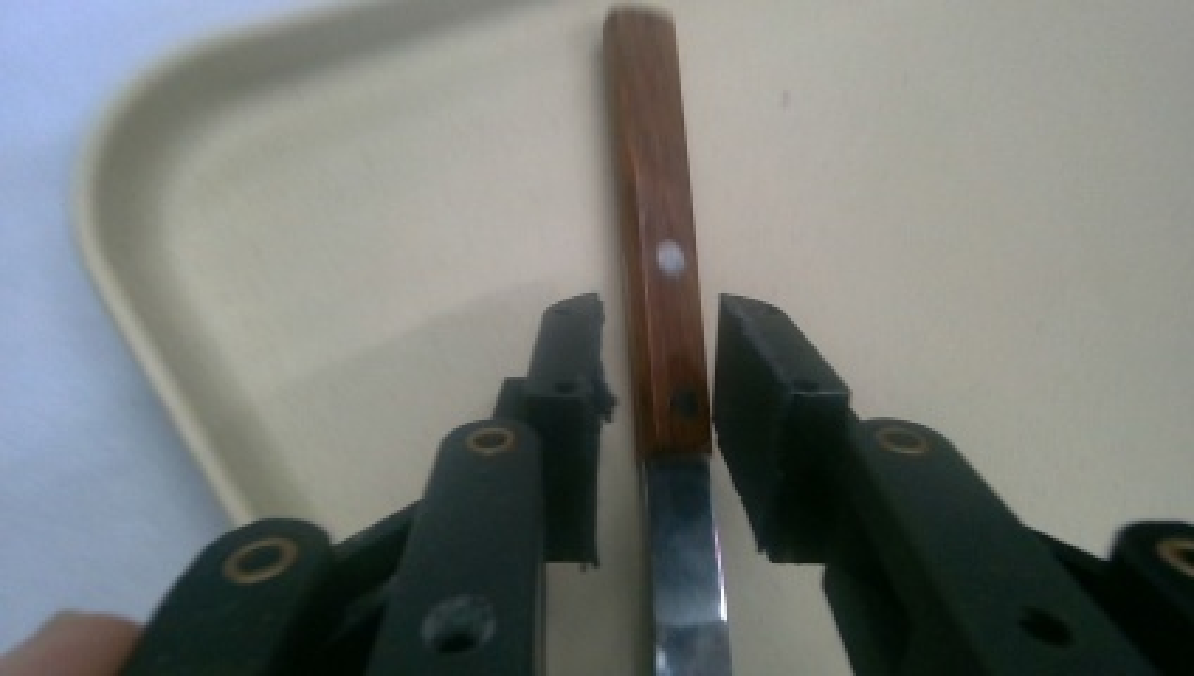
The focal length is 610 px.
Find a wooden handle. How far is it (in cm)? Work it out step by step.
Pixel: (640, 32)
Edges: (623, 234), (690, 228)
Span in the image = √((690 − 623)² + (234 − 228)²) = 67 px
Physical span ≈ 1.2 cm
Depth = focal length × physical span / span in the image = 610 × 1.2 / 67 = 10.9 cm
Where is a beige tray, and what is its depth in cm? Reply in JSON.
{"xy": [344, 190], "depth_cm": 11.3}
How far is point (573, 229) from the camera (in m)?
0.125
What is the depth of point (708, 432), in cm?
10.0
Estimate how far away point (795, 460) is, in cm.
7.5
